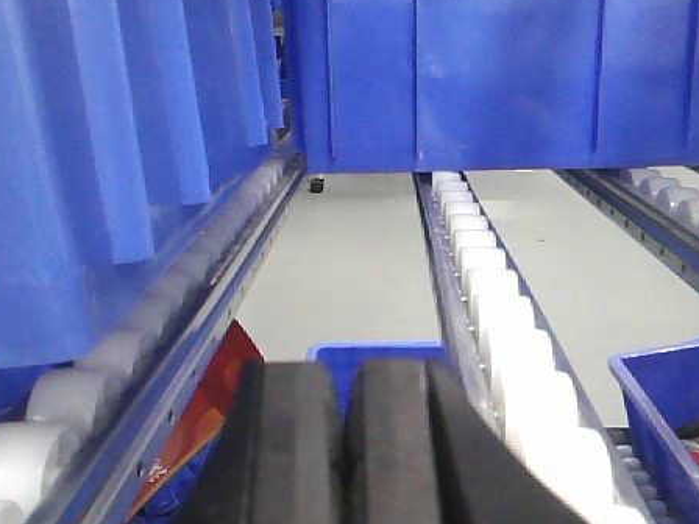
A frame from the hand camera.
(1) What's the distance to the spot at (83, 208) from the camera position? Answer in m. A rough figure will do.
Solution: The spot at (83, 208) lies at roughly 0.23m from the camera.
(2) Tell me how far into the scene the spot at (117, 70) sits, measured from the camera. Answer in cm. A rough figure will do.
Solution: From the lens, the spot at (117, 70) is about 23cm away.
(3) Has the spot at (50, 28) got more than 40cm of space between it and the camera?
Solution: Nope.
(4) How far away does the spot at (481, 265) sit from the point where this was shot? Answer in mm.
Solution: From the viewpoint of this photo, the spot at (481, 265) is 454mm away.
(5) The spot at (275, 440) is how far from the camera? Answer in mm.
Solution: From the lens, the spot at (275, 440) is about 92mm away.
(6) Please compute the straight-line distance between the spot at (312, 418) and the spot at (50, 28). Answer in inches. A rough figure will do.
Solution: Measured in 3D, the distance from the spot at (312, 418) to the spot at (50, 28) is 7in.
